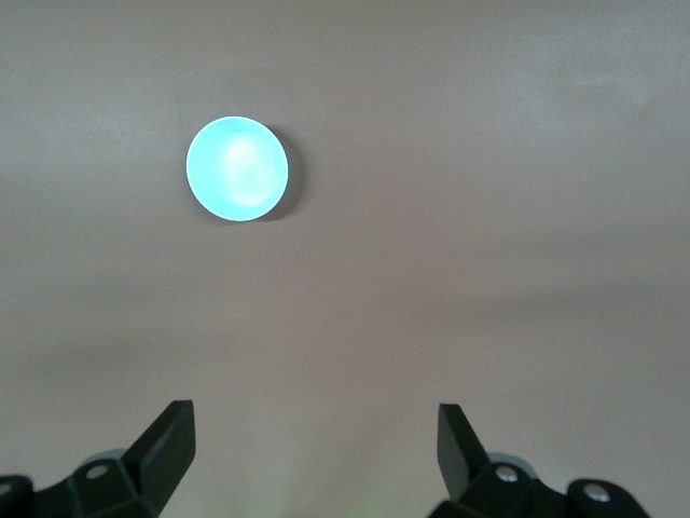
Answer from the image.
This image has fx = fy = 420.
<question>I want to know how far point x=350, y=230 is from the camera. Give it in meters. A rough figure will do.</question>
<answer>About 0.55 m</answer>
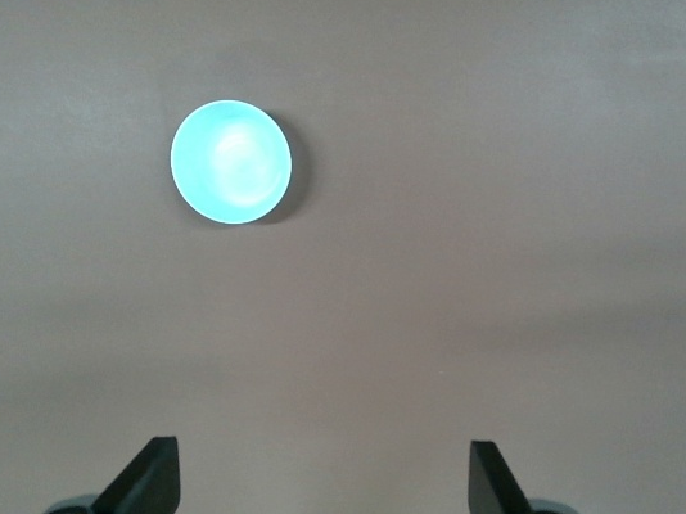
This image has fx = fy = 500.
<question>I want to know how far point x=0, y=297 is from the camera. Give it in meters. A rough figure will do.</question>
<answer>About 0.58 m</answer>
